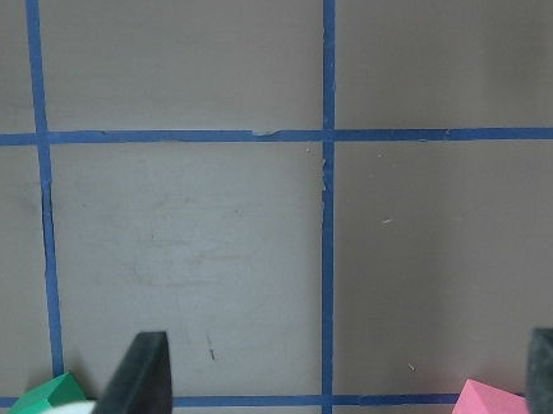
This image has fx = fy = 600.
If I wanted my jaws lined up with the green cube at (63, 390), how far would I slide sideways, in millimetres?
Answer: 224 mm left
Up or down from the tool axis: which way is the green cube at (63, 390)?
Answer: down
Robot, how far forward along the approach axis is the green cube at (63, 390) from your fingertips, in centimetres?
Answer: 30.9 cm
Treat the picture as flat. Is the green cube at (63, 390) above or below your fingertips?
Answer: below
